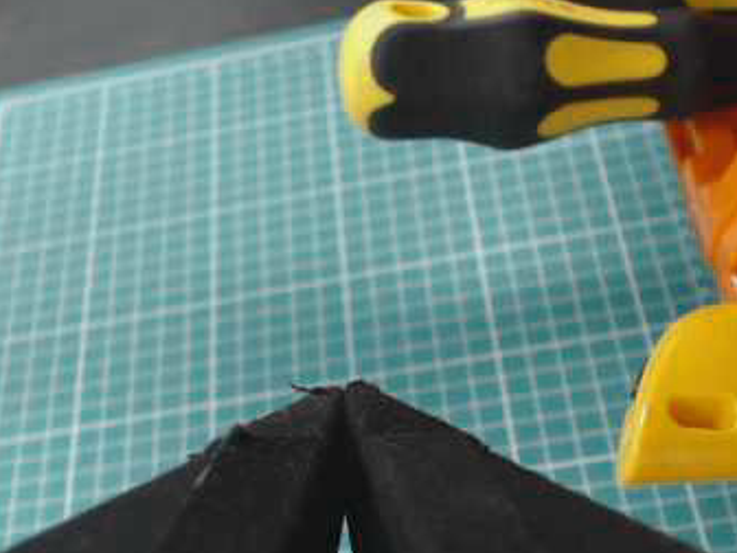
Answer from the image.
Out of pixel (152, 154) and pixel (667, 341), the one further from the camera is pixel (152, 154).
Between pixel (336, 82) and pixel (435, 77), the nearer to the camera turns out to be pixel (435, 77).
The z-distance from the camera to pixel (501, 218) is 51.2 cm.
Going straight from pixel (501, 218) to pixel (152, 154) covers 15.0 cm.
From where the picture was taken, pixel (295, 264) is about 51.5 cm away.
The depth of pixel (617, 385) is 45.1 cm.
